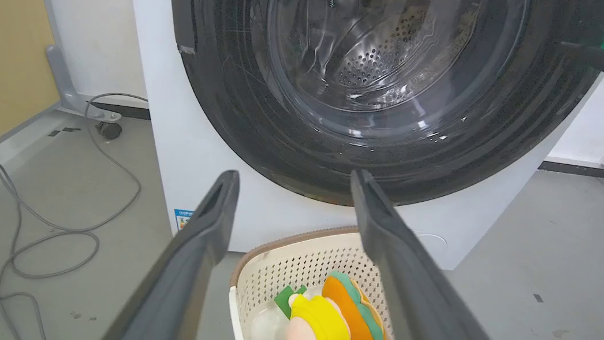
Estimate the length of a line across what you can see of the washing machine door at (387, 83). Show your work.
True size ≈ 48.7 cm
Edges: (190, 83), (592, 83)
Apparent size = 592 − 190 = 402 px
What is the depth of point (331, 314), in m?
0.47
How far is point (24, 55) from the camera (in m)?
0.74
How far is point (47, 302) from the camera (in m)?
0.50
